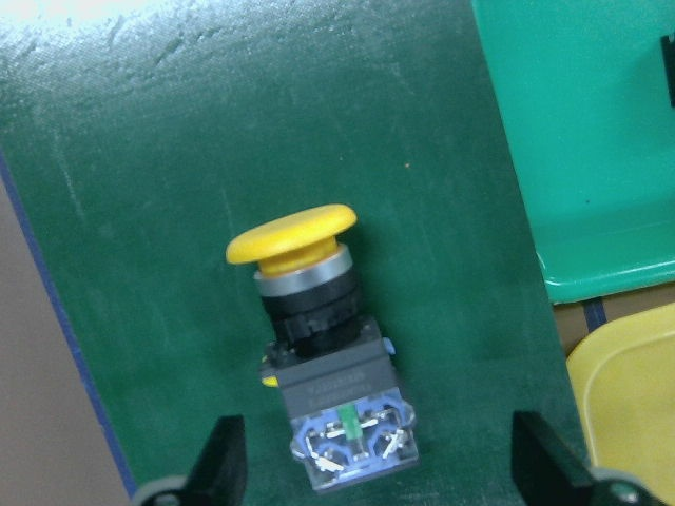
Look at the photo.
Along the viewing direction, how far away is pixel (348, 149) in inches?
6.0 inches from the camera.

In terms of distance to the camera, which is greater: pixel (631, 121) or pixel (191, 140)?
Pixel (631, 121) sits farther back.

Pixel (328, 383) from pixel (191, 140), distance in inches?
Around 3.3 inches, point to point.

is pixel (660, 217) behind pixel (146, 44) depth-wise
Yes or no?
yes

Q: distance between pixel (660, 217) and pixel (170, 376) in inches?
It comes to 8.8 inches.

